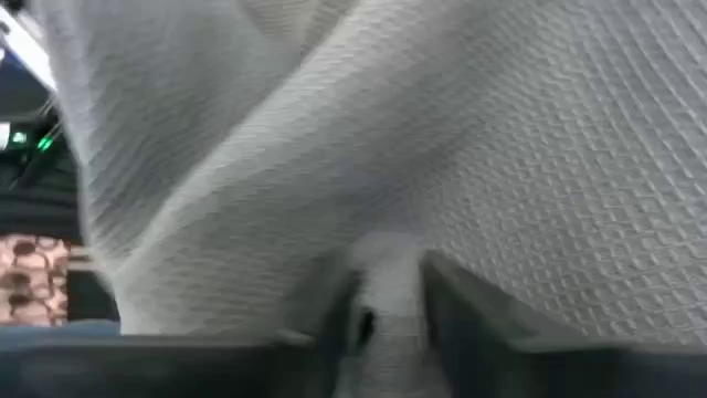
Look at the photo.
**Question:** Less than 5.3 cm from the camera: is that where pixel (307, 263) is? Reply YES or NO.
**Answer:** NO.

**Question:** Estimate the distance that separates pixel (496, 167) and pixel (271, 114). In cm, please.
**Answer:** 7.1

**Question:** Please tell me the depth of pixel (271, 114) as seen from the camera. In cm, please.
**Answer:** 11.1

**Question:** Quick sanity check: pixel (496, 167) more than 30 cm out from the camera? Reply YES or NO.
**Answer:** NO.

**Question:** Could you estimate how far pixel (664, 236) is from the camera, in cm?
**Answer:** 8.9

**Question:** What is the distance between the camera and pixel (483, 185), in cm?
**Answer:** 10.9

